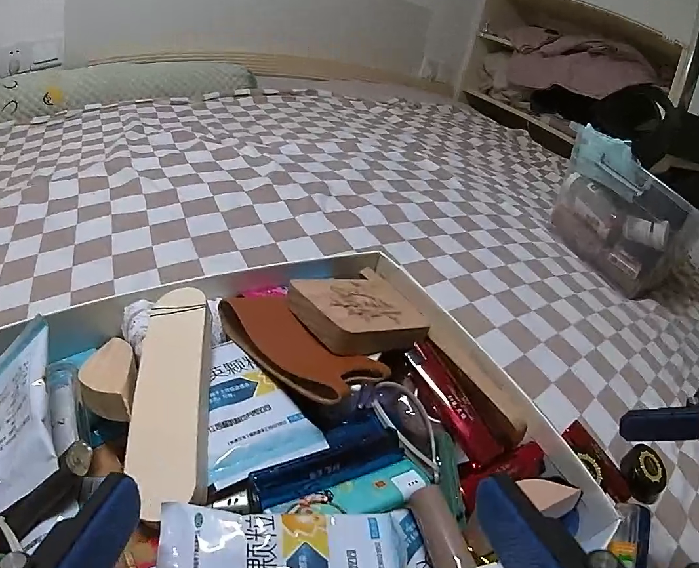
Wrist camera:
The camera is separated from the surface at x=621, y=362 by 15 in.
The z-distance from the camera to the white tray at x=408, y=286 is 12 in.
The scene depth at the surface at x=562, y=69 is 43 in.
In this image, the depth of the surface at x=156, y=29 is roughly 32 in.
The estimated depth of the surface at x=8, y=473 from the camera is 5 in.
Of the surface at x=235, y=367 and the surface at x=614, y=420, the one sitting further away is the surface at x=614, y=420.
